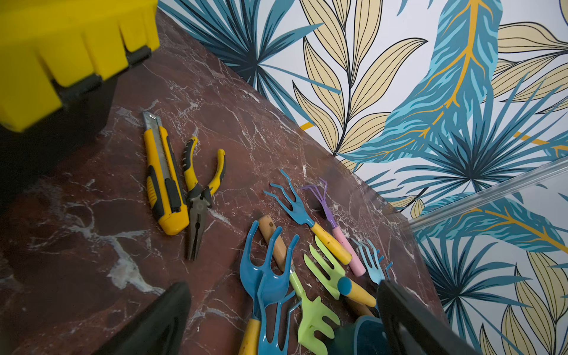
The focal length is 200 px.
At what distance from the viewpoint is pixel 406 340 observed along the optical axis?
0.08m

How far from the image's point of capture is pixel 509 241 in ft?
2.14

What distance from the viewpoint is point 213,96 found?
1.297ft

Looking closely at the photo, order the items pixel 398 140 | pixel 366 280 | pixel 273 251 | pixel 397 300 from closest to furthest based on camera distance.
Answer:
pixel 397 300
pixel 273 251
pixel 366 280
pixel 398 140

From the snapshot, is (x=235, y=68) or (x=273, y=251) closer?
(x=273, y=251)

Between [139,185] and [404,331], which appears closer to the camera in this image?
[404,331]

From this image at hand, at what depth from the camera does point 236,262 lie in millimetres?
263

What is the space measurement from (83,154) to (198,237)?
0.468ft

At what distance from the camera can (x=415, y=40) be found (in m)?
0.44

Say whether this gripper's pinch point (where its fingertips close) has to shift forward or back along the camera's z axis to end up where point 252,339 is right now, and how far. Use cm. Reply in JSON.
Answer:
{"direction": "forward", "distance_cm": 10.9}

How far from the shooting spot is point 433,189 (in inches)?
29.97

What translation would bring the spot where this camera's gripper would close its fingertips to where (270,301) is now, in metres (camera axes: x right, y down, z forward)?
(-0.016, 0.091, 0.145)

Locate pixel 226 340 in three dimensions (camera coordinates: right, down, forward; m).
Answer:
(-0.061, 0.165, 0.213)

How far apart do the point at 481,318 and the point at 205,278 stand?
869 mm

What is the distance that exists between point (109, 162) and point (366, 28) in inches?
20.28

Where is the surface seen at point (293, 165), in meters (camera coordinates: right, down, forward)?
(0.024, -0.026, 0.472)

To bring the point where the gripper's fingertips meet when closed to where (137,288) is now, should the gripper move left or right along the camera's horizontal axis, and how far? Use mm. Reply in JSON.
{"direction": "left", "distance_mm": 137}

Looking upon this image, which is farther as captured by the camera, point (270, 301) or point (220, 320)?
point (270, 301)

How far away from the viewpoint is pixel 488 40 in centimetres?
44.2

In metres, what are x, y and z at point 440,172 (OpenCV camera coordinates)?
(0.554, -0.015, 0.703)

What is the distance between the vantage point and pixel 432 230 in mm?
839

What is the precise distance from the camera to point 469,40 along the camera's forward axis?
17.38 inches

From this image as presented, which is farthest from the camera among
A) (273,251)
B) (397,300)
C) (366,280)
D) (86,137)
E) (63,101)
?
(366,280)

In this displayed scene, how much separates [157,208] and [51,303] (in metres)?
0.10

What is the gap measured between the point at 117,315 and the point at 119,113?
216 mm

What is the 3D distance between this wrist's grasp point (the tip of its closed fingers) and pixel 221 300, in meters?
0.17

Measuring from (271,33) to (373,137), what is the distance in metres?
0.40
